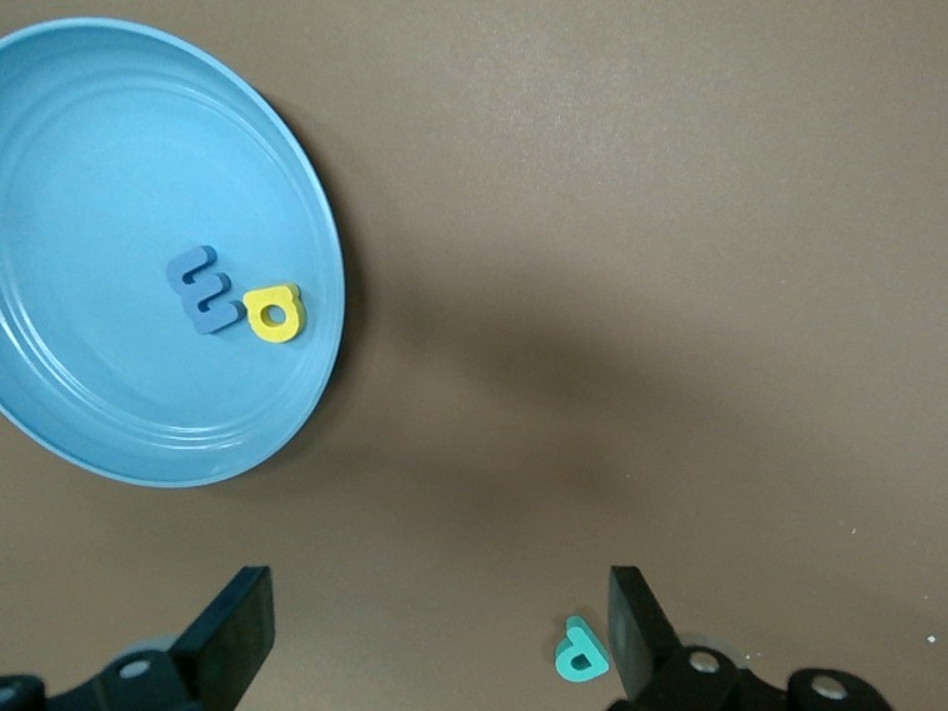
hand-frame displacement to the blue plate at (x=142, y=154) = 138 millimetres left, then 146 millimetres up, then 100 millimetres forward
